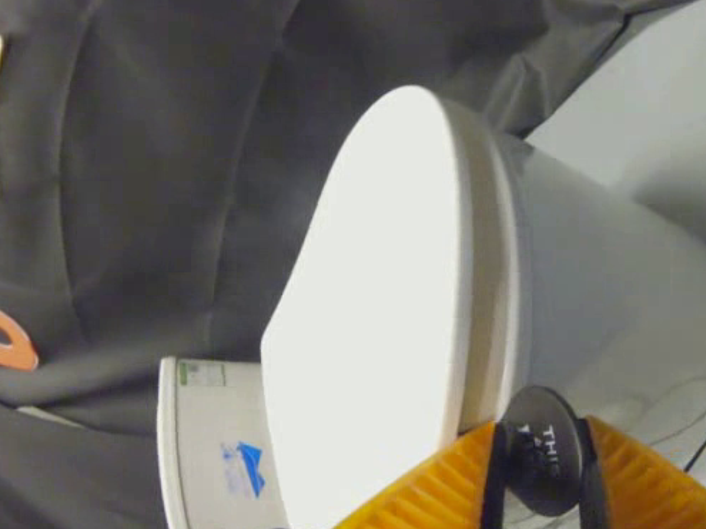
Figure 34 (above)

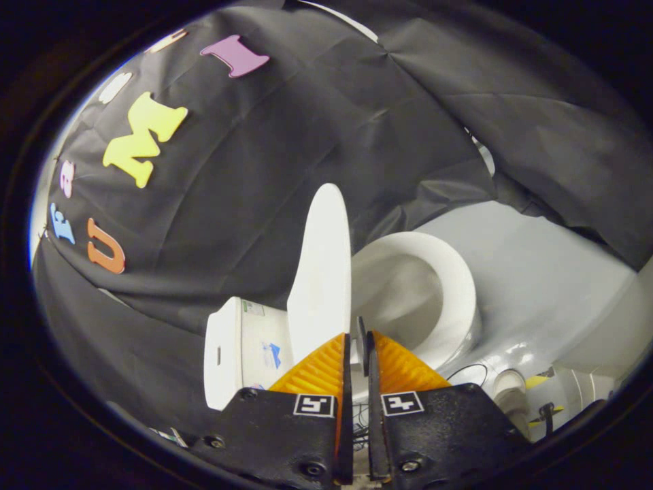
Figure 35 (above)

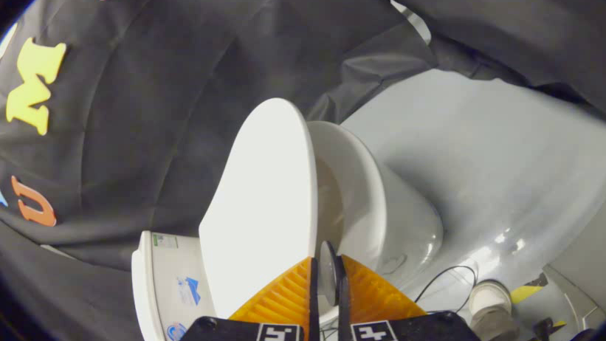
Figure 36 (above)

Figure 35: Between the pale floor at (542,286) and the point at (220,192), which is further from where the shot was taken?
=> The point at (220,192) sits farther back.
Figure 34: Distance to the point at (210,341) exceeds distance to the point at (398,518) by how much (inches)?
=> It's 37.5 inches deeper.
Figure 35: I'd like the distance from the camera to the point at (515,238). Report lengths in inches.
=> The depth is 20.8 inches.
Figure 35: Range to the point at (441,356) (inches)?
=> Its depth is about 7.9 inches.
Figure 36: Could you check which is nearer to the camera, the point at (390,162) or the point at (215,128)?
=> Looks like the point at (390,162).
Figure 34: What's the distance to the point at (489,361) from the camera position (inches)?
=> Depth: 6.0 inches.
